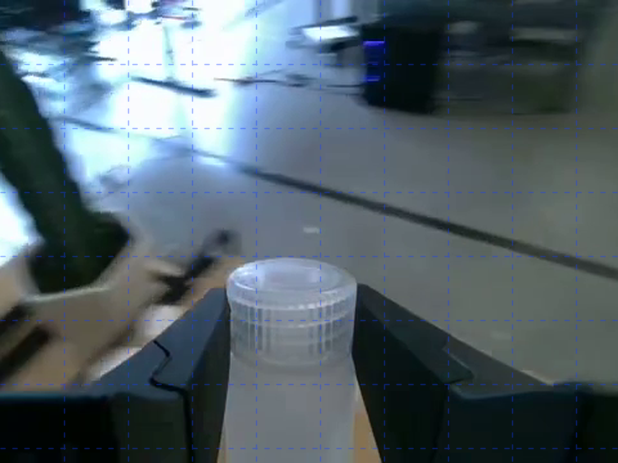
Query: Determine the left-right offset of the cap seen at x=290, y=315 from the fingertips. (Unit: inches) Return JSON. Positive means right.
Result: {"right_in": -0.1}
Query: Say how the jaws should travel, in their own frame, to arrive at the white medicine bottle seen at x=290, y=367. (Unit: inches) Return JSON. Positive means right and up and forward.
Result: {"right_in": -0.1, "up_in": -0.2, "forward_in": -0.8}
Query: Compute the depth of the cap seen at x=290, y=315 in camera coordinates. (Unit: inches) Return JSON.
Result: {"estimate_in": 3.5}
